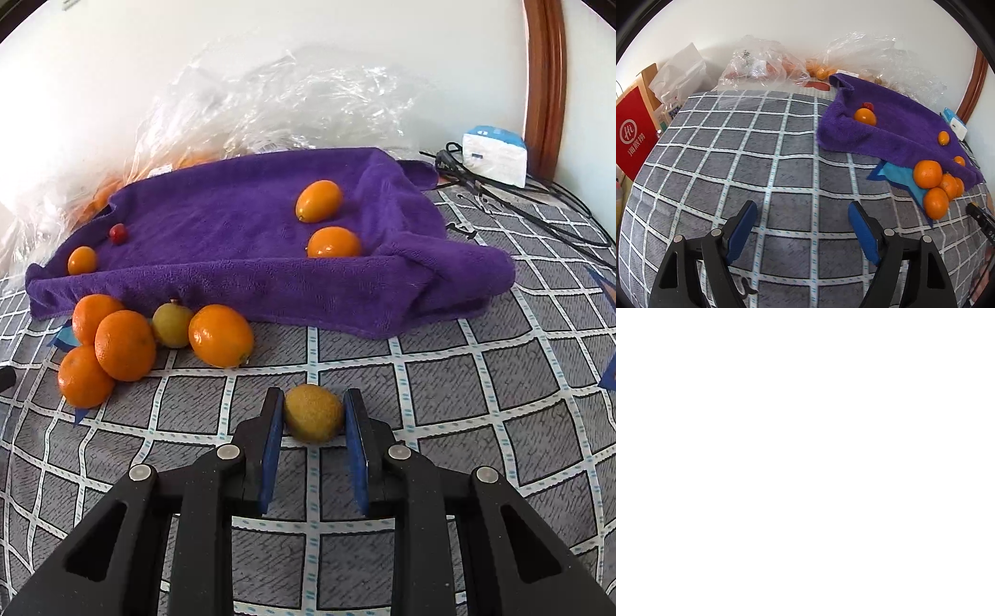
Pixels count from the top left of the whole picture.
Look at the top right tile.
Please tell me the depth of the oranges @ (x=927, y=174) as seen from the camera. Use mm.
~130 mm.

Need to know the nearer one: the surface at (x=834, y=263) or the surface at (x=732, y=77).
The surface at (x=834, y=263).

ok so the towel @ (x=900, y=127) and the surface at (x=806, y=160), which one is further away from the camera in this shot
The towel @ (x=900, y=127).

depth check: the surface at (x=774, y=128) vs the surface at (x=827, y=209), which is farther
The surface at (x=774, y=128).

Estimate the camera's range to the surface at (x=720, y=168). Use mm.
~136 mm.

